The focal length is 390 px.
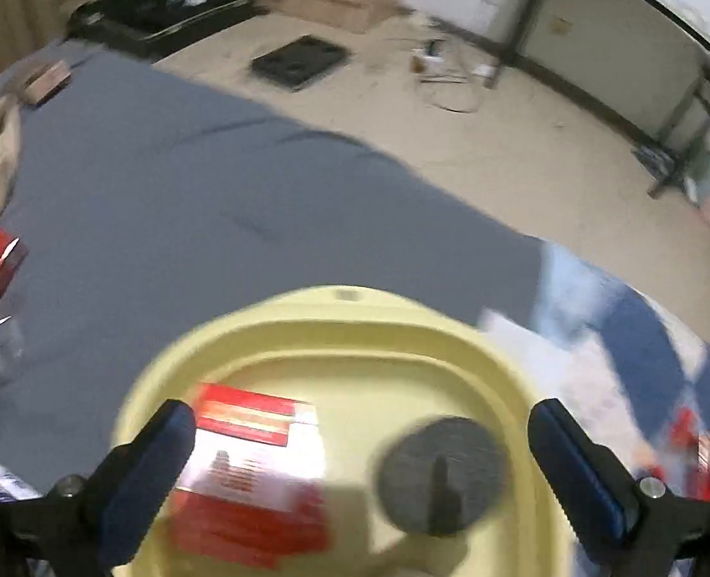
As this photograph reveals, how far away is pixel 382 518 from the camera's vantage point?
0.203 m

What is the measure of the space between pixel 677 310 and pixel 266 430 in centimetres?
136.6

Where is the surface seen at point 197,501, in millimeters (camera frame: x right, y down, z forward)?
(-75, 101, 158)

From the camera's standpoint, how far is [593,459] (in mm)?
70

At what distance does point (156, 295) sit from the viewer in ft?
0.810

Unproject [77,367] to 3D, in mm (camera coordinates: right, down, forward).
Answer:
(-185, 53, 213)

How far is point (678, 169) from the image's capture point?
111.8 cm

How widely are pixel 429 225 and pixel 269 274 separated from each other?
0.136 metres

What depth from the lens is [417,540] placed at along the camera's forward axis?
199 millimetres

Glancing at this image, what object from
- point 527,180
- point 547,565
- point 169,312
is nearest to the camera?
point 547,565

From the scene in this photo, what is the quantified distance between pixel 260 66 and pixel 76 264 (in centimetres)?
107.8

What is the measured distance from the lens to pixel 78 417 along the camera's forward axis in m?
0.200

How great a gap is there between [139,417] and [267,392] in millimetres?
76

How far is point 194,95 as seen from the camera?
0.342 metres

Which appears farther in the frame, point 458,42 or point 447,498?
point 458,42

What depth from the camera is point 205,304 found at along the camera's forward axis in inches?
9.89

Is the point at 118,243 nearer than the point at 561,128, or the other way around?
the point at 118,243

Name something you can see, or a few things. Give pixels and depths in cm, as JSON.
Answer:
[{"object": "round dark grey disc", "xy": [442, 483], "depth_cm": 17.9}, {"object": "yellow basin", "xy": [301, 317], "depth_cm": 22.2}, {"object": "grey sheet", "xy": [211, 202], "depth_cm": 28.8}]
